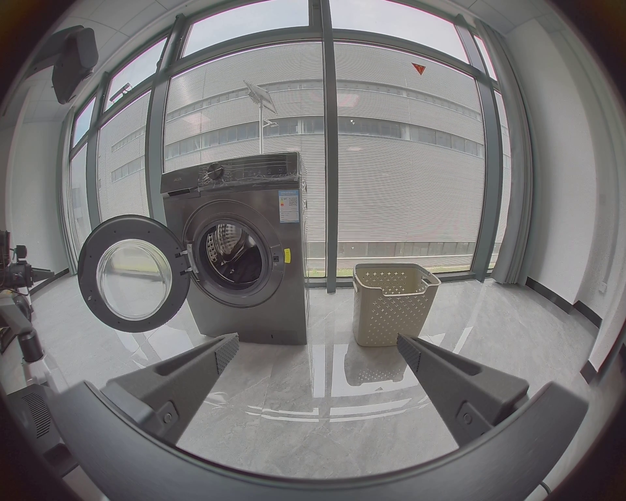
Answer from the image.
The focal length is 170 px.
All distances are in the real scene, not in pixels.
### How far are the spot at (410, 124) and the spot at (274, 288) from each other? A rough figure will do. Don't use digits.
Fifty-three inches.

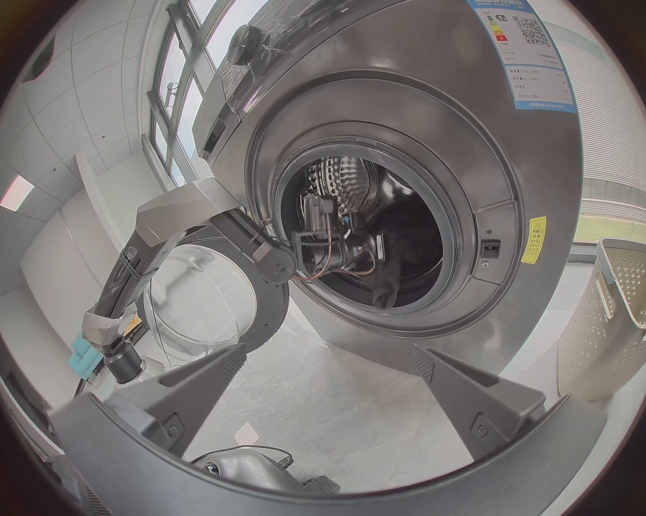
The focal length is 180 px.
### How far are the spot at (265, 123) and the spot at (257, 382) from each other? A rough figure will do. Don't use digits.
Thirty-three inches.

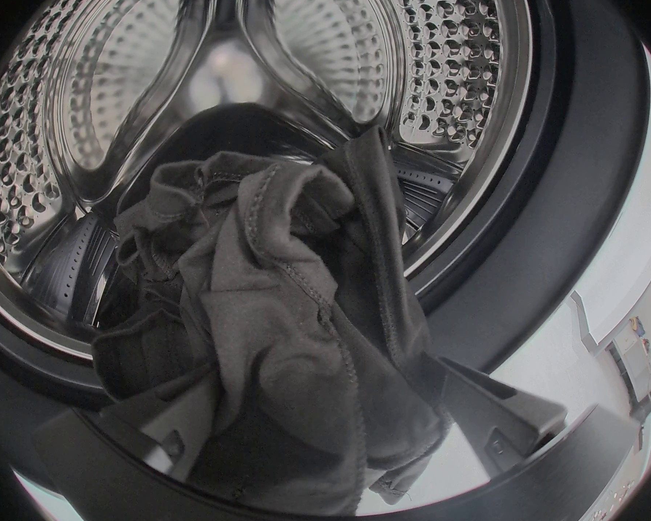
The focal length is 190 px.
### How far are the spot at (303, 102) and the spot at (428, 294) from each other? A rough figure will do. Don't use digits.
Ten inches.

